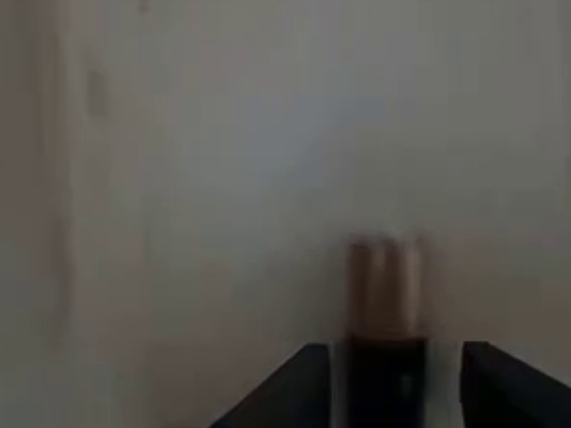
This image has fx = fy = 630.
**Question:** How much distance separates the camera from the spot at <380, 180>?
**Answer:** 11.1 cm.

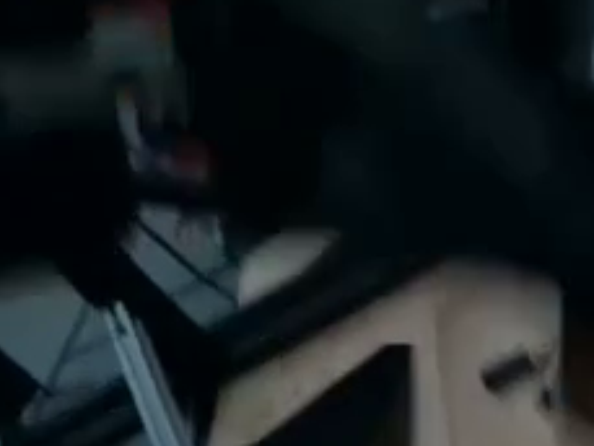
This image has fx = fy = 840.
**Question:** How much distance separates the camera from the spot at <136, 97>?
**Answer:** 14.8 cm.

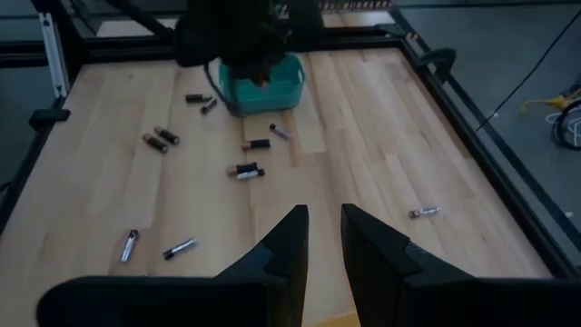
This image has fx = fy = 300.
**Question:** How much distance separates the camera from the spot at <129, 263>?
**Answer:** 37.1 cm.

